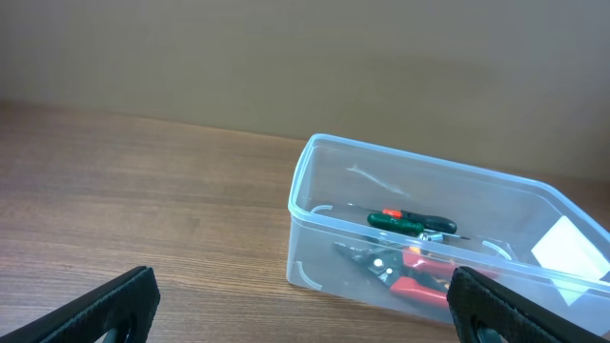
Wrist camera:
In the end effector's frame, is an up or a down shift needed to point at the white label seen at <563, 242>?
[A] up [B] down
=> B
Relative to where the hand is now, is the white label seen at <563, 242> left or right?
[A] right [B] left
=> A
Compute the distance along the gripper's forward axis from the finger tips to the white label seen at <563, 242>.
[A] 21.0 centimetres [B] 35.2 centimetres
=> A
